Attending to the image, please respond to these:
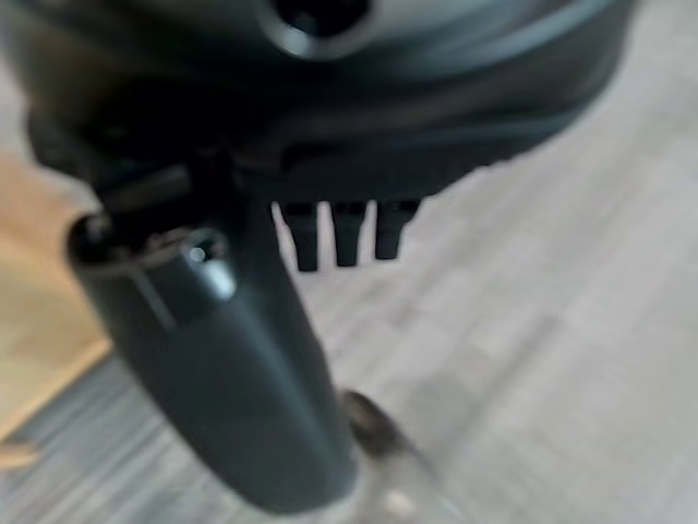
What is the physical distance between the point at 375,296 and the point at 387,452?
0.268 m

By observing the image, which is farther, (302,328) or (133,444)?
(133,444)

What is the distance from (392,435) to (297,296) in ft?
1.726

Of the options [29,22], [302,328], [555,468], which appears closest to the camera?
[29,22]

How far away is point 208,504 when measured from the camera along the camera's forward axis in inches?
20.79

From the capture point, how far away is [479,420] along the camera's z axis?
53.7cm

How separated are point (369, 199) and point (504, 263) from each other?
2.102 feet

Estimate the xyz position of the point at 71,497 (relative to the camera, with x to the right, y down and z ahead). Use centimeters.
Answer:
(-47.8, 38.7, 55.9)

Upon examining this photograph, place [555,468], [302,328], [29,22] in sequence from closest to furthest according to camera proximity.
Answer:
[29,22] < [302,328] < [555,468]

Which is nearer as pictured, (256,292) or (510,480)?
(256,292)

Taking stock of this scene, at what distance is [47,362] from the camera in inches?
19.29

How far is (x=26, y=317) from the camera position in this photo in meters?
0.429

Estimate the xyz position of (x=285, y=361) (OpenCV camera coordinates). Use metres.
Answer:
(-0.016, 0.022, 0.082)

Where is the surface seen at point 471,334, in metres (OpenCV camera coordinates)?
(0.223, 0.111, 0.594)

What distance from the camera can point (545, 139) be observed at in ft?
0.204

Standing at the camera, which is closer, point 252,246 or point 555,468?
point 252,246

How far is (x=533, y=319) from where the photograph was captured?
0.593 metres

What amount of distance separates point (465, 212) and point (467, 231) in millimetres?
48

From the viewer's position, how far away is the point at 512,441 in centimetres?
52.0

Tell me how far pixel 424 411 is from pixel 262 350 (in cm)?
54.2

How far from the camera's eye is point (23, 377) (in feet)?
1.560

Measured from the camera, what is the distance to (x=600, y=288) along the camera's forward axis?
1.973ft

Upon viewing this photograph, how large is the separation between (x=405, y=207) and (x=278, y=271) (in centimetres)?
4.4
